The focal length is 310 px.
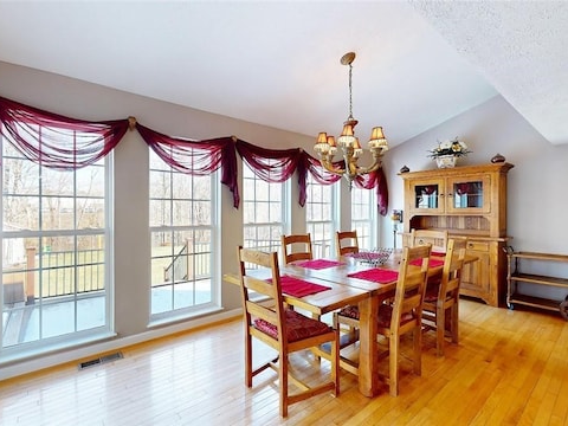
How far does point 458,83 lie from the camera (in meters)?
4.08

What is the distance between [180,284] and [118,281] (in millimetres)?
706

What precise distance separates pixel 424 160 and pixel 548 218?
1.70 metres

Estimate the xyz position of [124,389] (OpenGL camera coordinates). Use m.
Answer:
(-1.15, -1.27, -2.11)

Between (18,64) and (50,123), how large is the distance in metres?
0.48

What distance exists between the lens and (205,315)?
132 inches

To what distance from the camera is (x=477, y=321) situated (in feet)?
12.5

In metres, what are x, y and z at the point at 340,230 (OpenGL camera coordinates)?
(0.85, -0.27, -5.03)

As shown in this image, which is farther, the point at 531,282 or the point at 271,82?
the point at 531,282

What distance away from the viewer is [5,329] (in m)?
2.23

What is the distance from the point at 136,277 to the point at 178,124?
160 centimetres

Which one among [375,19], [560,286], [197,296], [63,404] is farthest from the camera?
[560,286]

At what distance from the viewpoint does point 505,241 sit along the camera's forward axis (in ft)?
14.7

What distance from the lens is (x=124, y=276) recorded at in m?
2.75

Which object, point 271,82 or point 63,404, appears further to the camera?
point 271,82

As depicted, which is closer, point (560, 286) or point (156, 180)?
point (156, 180)

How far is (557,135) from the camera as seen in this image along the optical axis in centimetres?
386

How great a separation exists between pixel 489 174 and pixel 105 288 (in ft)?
15.6

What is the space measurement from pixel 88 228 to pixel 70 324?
858mm

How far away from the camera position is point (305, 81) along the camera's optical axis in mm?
3297

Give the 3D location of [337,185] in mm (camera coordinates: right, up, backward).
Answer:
(820, 441, -5056)

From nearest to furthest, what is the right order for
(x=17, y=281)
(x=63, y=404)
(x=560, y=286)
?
(x=63, y=404) → (x=17, y=281) → (x=560, y=286)

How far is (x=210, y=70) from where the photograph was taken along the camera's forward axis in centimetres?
278
